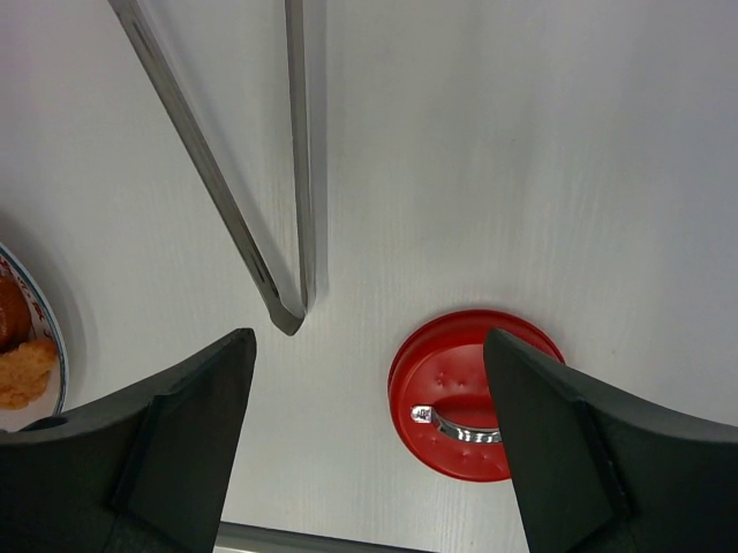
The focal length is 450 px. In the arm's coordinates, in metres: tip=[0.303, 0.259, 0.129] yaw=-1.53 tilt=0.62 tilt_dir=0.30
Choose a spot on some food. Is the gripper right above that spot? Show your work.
Food: at (27, 365)
Where the gripper would land: (406, 260)
Gap right in the image ≈ -0.239 m
Gap up in the image ≈ -0.068 m
Image right, in the arm's axes = (cos(yaw), sin(yaw)) = (cos(-1.53), sin(-1.53)) = (0.041, -0.999)
Image up, in the arm's axes = (-sin(yaw), cos(yaw)) = (0.999, 0.041)
Move = gap right × image right + gap up × image up = -0.239 × (0.041, -0.999) + (-0.068) × (0.999, 0.041) = (-0.078, 0.236) m
Target = tip + move = (0.303, 0.259) + (-0.078, 0.236) = (0.225, 0.495) m
Distance to move = √((-0.078)² + 0.236²) = 0.249 m
Lined up (within 0.02 m)? 0.249 ≥ 0.02, so no
